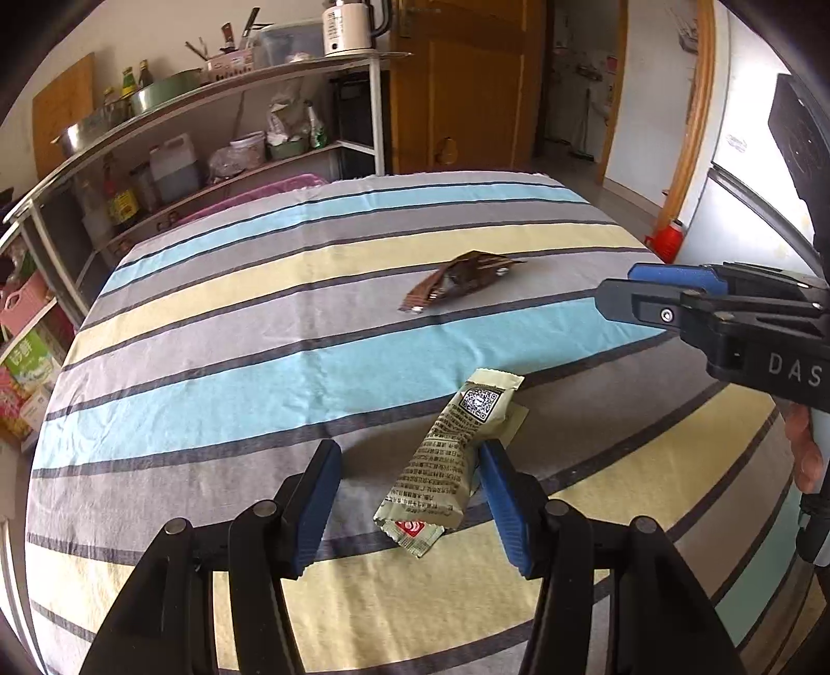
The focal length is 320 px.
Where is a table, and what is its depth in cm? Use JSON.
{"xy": [207, 394], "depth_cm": 14.3}
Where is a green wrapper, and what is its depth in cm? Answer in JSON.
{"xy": [450, 457], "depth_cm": 10.8}
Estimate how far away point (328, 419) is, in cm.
13.5
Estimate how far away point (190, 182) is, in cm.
72.6
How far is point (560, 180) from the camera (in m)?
1.846
